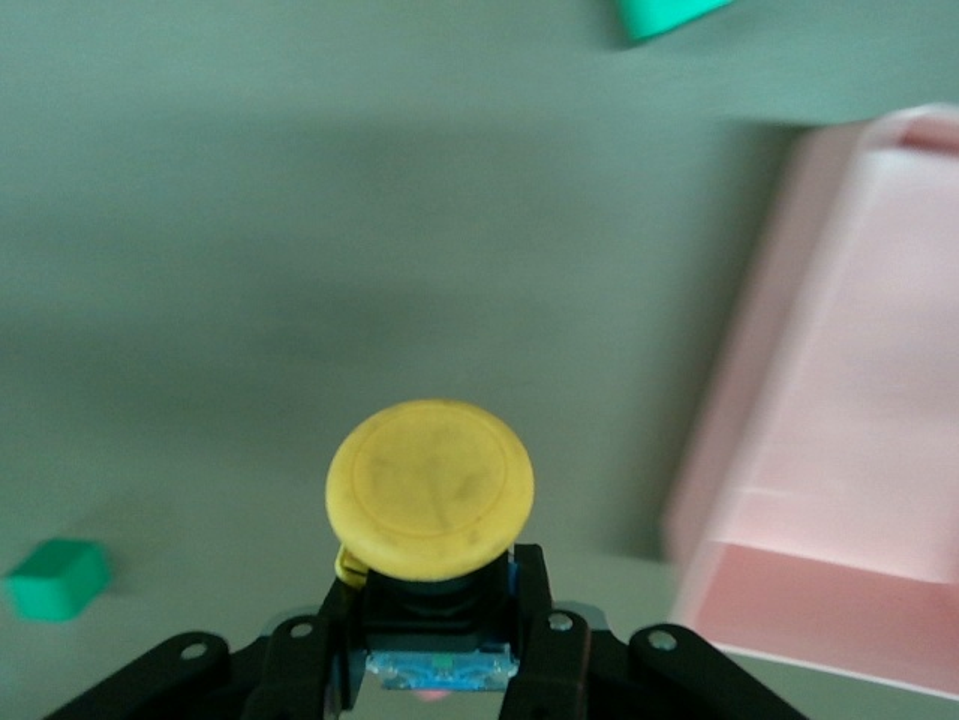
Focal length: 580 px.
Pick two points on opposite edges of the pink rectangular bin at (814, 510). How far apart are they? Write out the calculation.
Actual size: about 32.7 cm
Edges: (812, 134), (812, 665)
Apparent size = 665 - 134 = 531 px
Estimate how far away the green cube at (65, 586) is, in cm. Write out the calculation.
Actual size: about 6.9 cm
Edges: (34, 552), (84, 606)
Apparent size = sqrt((84 - 34)^2 + (606 - 552)^2) = 74 px
Depth = focal length * actual size / apparent size = 580 * 6.9 / 74 = 54.1 cm
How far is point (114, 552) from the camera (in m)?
0.55
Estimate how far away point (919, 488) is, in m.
0.42
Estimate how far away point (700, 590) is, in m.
0.40
